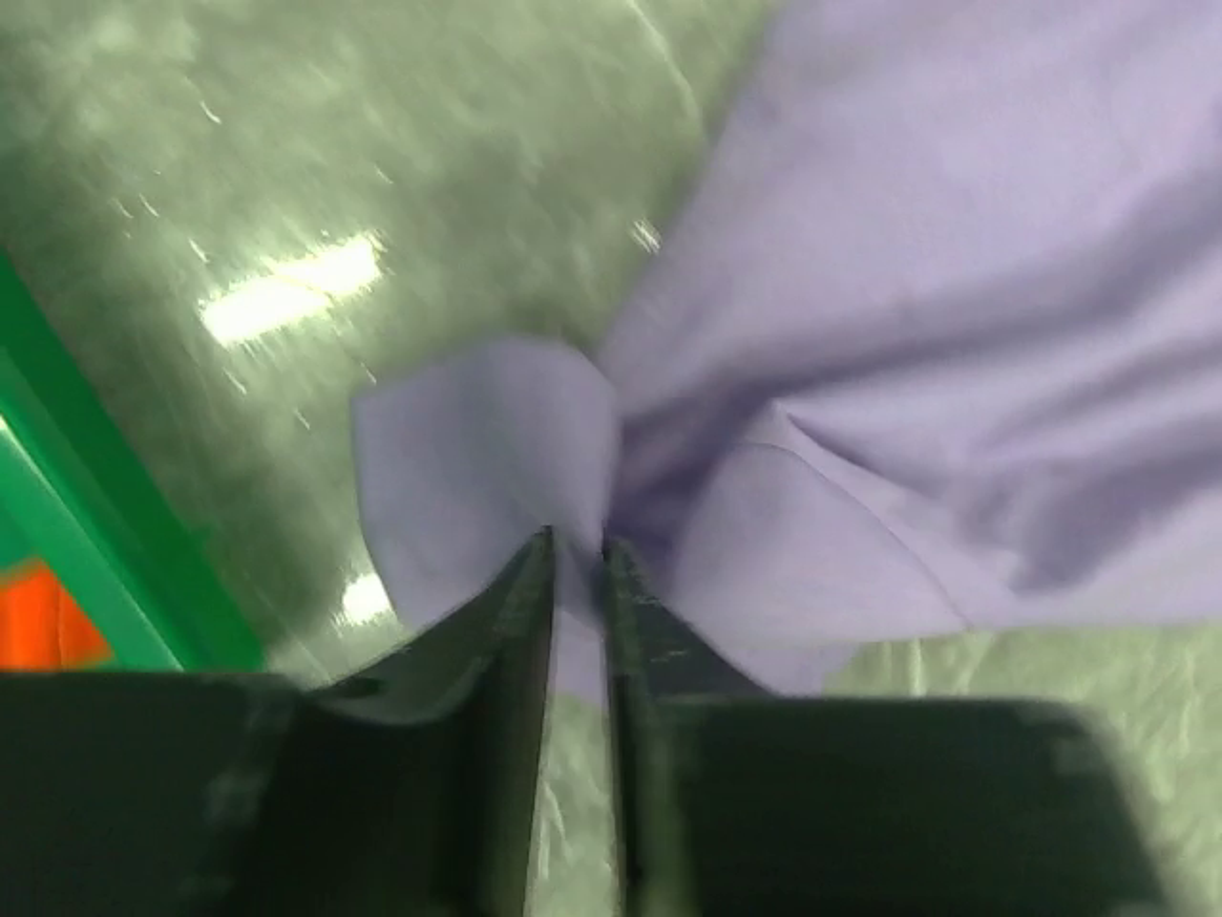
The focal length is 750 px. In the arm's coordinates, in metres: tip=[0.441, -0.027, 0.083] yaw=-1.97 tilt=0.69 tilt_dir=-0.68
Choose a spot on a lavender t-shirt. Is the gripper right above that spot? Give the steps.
Lavender t-shirt: at (917, 344)
Where the gripper would land: (551, 499)
Gap right in the image ≈ 0.113 m
Gap up in the image ≈ 0.037 m
Image right, in the arm's axes = (cos(yaw), sin(yaw)) = (cos(-1.97), sin(-1.97)) = (-0.389, -0.921)
Image up, in the arm's axes = (-sin(yaw), cos(yaw)) = (0.921, -0.389)
Move = gap right · image right + gap up · image up = 0.113 · (-0.389, -0.921) + 0.037 · (0.921, -0.389) = (-0.010, -0.118) m
Goal = tip + move = (0.441, -0.027) + (-0.010, -0.118) = (0.431, -0.145) m
Distance to move = √((-0.010)² + (-0.118)²) = 0.118 m
Lined up (within 0.02 m)? 0.118 ≥ 0.02, so no
